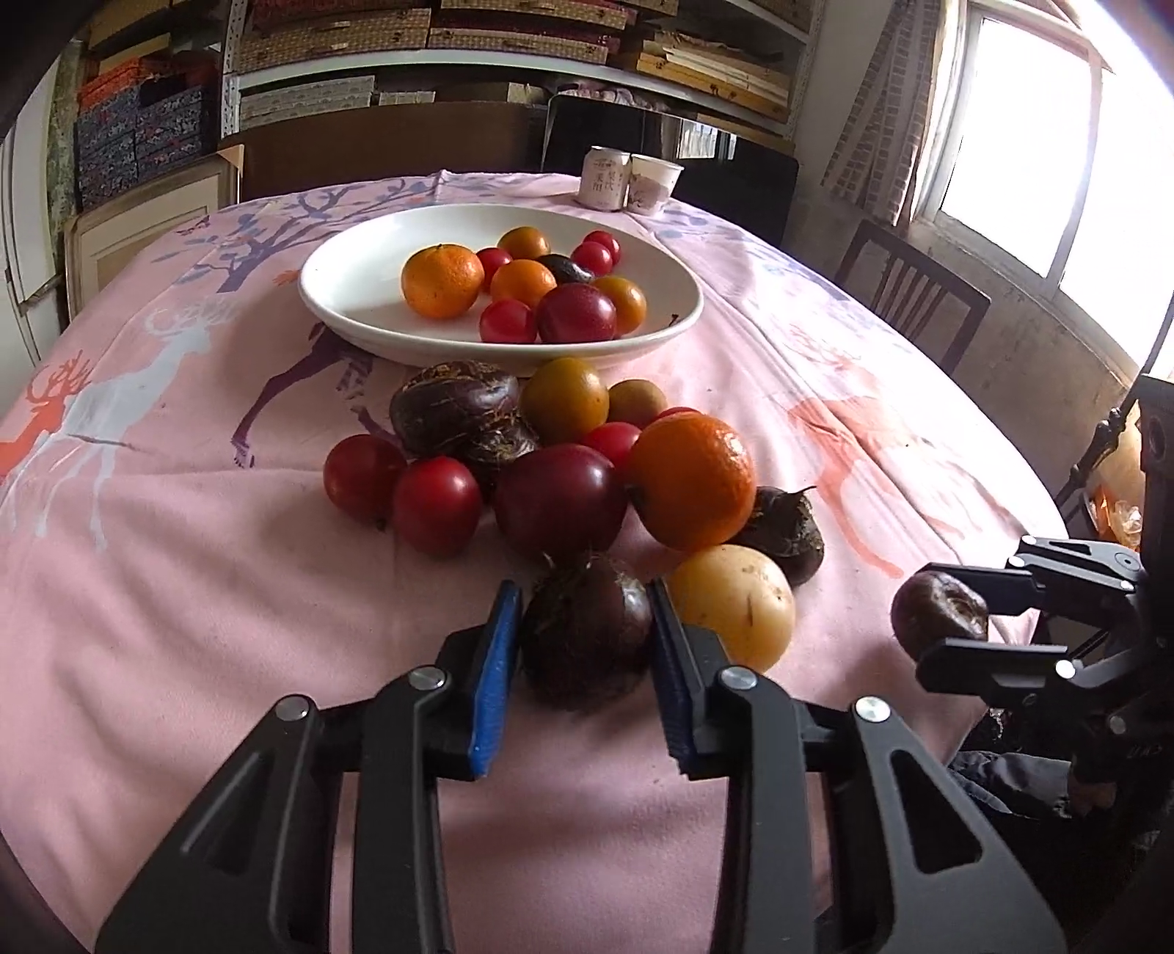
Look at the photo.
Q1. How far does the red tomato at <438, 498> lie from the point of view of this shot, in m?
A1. 0.129 m

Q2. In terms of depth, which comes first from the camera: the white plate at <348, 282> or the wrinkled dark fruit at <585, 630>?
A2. the wrinkled dark fruit

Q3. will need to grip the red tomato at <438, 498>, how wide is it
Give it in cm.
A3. 2.8 cm

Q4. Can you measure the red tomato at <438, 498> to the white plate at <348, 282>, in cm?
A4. 21.0 cm

